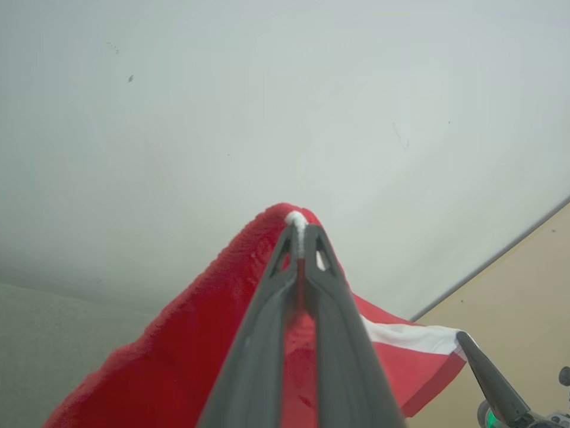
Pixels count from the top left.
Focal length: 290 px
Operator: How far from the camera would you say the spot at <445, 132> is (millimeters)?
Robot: 665mm
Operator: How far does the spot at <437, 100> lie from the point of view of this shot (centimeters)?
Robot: 60.6cm
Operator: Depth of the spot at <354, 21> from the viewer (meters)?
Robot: 0.449m
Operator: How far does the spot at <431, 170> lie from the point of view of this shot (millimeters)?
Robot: 713mm
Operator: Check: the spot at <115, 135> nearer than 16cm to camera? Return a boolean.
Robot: false
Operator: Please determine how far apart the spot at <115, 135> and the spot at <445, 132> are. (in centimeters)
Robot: 66.5cm
